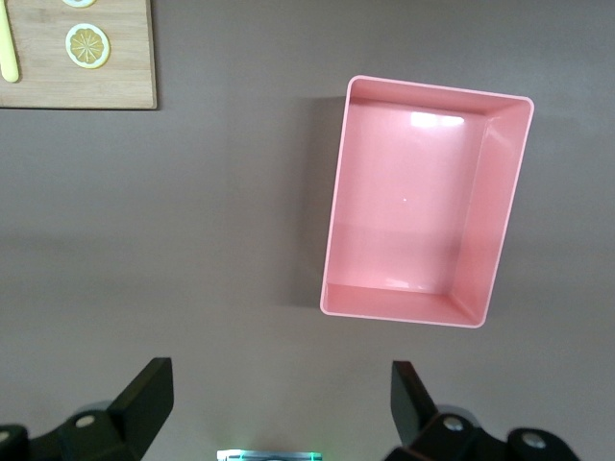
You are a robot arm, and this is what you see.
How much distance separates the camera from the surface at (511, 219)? Close to 23.8 in.
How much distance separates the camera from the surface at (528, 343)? Close to 25.7 in.
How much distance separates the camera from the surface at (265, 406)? Close to 26.4 in.
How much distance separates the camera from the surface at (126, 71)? Close to 21.0 in.
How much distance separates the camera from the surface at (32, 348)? Close to 25.0 in.
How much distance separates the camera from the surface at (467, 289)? Close to 22.9 in.
